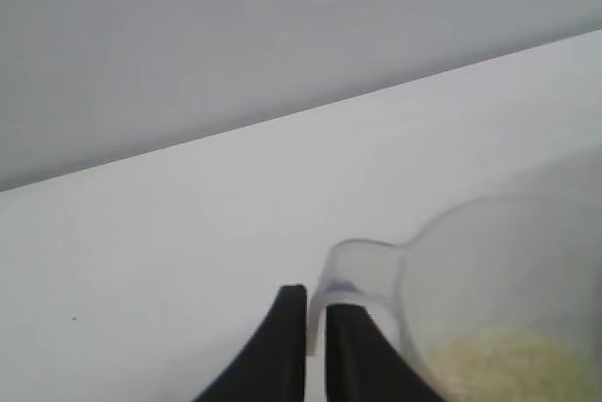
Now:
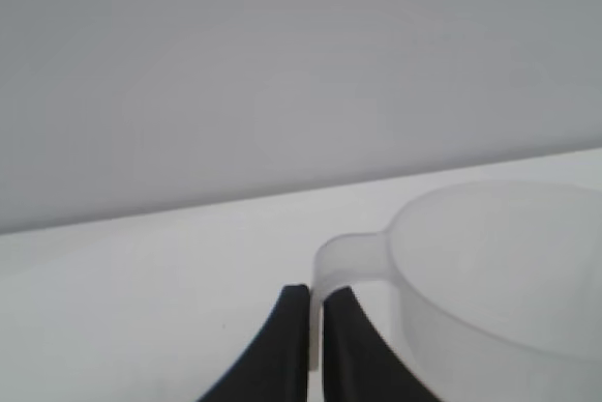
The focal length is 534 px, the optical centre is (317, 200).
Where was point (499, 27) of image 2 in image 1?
out of view
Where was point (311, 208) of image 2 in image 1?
[180, 160]
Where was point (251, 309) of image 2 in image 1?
[114, 283]
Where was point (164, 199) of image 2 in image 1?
out of view
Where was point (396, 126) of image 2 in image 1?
[265, 56]
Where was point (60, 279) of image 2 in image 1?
out of view
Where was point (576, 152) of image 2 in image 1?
[456, 69]
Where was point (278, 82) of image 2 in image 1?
[112, 7]
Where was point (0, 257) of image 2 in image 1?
out of view
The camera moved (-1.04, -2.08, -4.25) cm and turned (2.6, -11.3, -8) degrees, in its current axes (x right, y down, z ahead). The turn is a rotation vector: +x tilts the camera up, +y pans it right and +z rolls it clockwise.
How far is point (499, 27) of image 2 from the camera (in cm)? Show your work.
In image 1: out of view, so can't triangulate
Depth ~ 33.3 cm
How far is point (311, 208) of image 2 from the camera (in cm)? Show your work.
In image 1: (180, 160)
Lens distortion: small
Without the rotation = (180, 160) rotated by (-2.6, 11.3, 8) degrees = (293, 174)
Parallax in y = 174 - 208 = -34 px
Pixels from centre = 174 - 200 = -26 px
Depth = (focal length * move down - pixels from centre * move ahead) / parallax = (534 * (-2.08) - (-26) * (-4.25)) / (-34) = (-1110.72 - 110.5) / (-34) = -1221.22 / (-34) = 35.9 cm
